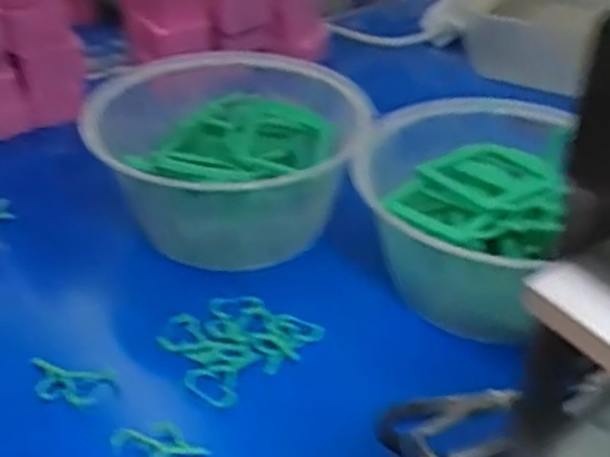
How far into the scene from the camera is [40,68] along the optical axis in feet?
1.927

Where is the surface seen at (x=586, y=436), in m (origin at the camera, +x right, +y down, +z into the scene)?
(0.068, 0.051, 0.195)

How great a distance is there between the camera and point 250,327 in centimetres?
44.4

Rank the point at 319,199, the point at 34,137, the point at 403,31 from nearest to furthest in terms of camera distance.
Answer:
1. the point at 319,199
2. the point at 34,137
3. the point at 403,31

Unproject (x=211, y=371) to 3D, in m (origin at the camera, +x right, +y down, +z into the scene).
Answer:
(-0.047, 0.072, 0.417)

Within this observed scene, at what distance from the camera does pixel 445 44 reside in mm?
735

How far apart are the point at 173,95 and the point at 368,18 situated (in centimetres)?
30.8

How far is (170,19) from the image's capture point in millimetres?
628

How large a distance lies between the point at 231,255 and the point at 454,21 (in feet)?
1.154

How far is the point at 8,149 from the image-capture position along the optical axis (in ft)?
1.897

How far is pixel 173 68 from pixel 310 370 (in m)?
0.231

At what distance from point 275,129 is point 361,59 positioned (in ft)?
0.801

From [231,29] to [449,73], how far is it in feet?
0.741

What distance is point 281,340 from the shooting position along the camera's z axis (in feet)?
1.436

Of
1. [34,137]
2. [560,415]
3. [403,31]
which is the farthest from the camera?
[403,31]

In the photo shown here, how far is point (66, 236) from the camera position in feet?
1.692

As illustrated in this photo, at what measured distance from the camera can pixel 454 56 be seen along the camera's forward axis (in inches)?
29.63

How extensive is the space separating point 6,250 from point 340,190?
20.4 centimetres

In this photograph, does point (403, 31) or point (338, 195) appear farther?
point (403, 31)

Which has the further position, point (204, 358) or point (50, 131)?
point (50, 131)

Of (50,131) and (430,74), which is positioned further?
(430,74)

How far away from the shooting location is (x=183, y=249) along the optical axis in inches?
19.32

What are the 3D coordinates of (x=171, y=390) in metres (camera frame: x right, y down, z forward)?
(-0.066, 0.080, 0.410)
